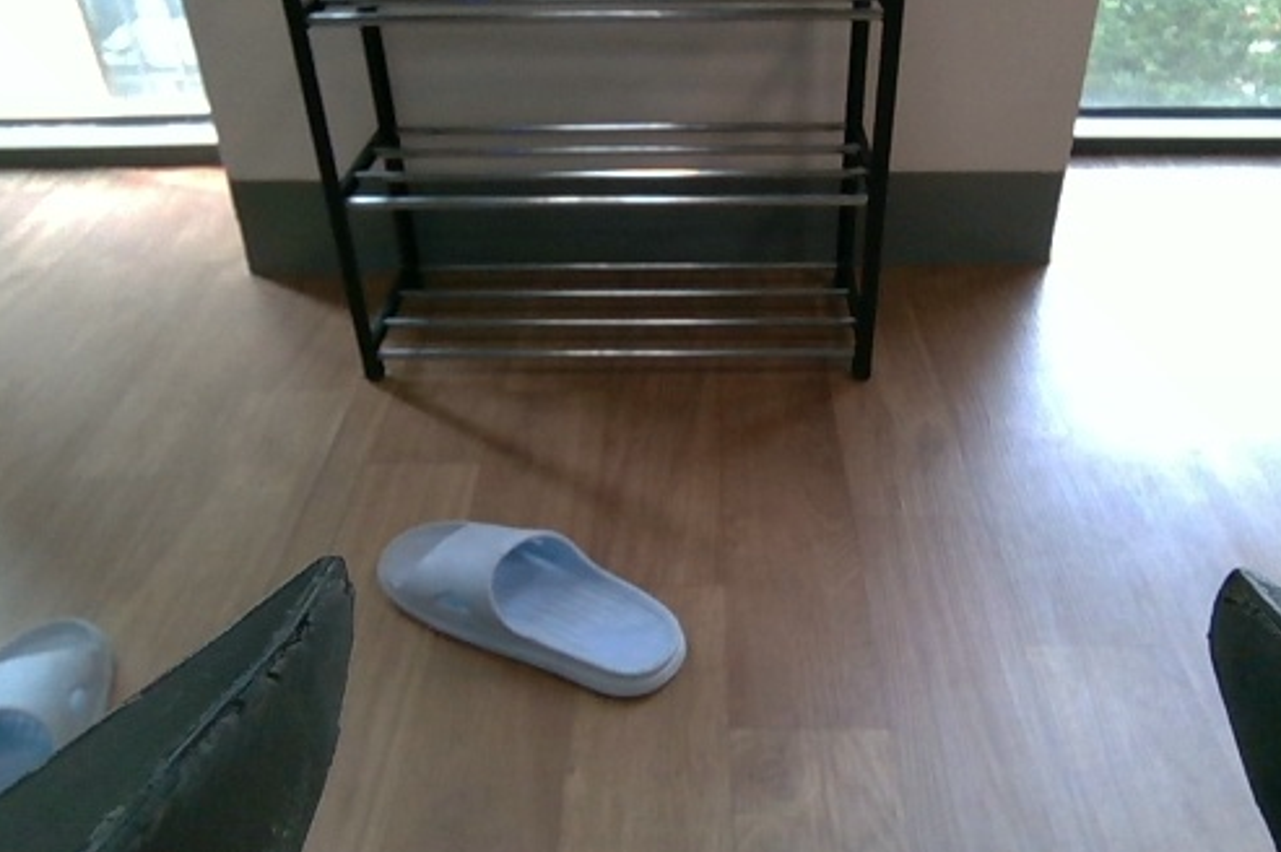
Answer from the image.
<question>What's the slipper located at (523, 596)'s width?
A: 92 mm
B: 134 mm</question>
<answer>A: 92 mm</answer>
